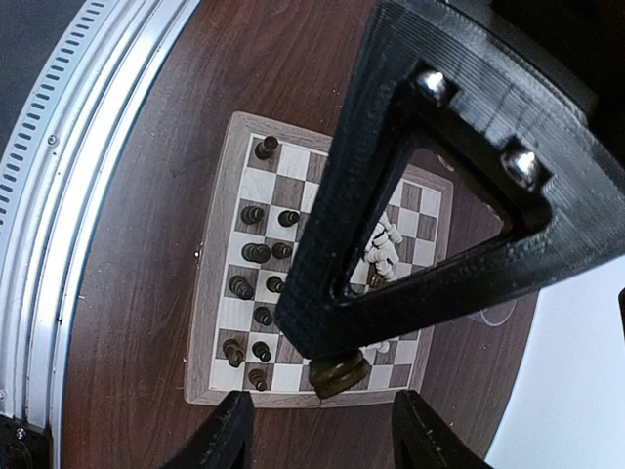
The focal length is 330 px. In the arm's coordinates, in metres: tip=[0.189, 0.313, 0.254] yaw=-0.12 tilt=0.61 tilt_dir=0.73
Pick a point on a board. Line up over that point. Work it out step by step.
Board: at (280, 183)
Where the gripper would land: (221, 301)
Error right in the image ≈ 0.058 m
Error up in the image ≈ 0.110 m
Image right, in the arm's axes = (cos(yaw), sin(yaw)) = (cos(-0.12), sin(-0.12)) = (0.993, -0.120)
Image up, in the arm's axes = (-sin(yaw), cos(yaw)) = (0.120, 0.993)
Move = error right × image right + error up × image up = 0.058 × (0.993, -0.120) + 0.110 × (0.120, 0.993) = (0.071, 0.102) m
New position = tip + move = (0.189, 0.313) + (0.071, 0.102) = (0.260, 0.415) m
Distance to move = √(0.071² + 0.102²) = 0.124 m
Lined up before moving (within 0.02 m)? 0.124 ≥ 0.02, so no
